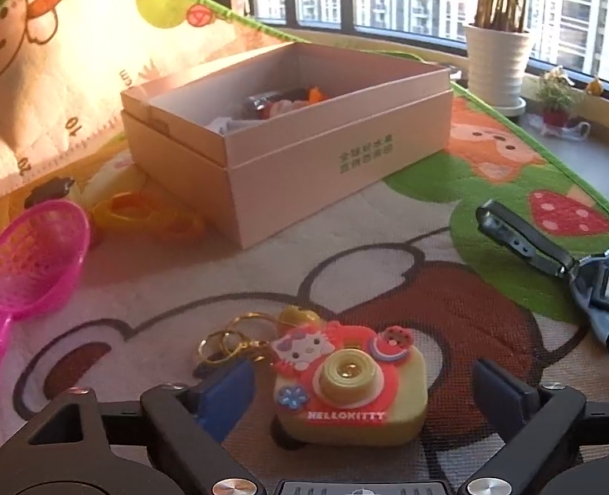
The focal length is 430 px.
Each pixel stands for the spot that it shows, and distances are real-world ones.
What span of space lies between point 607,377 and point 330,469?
0.408 feet

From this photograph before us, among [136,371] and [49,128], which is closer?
[136,371]

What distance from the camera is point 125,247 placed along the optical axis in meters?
0.261

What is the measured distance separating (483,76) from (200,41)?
147.1 cm

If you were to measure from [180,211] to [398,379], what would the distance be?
0.198 meters

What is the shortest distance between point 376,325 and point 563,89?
189.4 cm

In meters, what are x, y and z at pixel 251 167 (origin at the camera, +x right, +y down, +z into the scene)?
(-0.028, -0.042, 0.223)

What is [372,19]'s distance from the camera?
262.2cm

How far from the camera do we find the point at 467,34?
1618 mm

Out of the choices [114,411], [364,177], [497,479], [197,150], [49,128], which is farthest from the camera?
[49,128]

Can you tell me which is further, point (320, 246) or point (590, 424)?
point (320, 246)

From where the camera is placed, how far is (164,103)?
1.167ft

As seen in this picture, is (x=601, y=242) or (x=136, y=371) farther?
(x=601, y=242)

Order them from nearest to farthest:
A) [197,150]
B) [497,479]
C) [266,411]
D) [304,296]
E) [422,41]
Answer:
[497,479] → [266,411] → [304,296] → [197,150] → [422,41]

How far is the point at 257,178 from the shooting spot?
229 millimetres

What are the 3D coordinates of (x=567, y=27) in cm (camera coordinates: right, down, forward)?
(120.7, -107.1, 157.8)

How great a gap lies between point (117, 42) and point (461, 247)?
22.96 inches

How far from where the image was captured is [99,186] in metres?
0.343

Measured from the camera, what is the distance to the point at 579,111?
160.1 centimetres

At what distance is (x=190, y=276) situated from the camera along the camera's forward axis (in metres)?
0.233

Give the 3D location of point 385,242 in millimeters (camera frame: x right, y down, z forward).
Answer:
(45, -3, 241)

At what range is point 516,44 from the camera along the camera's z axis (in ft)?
4.924

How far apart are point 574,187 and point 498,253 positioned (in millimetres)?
117
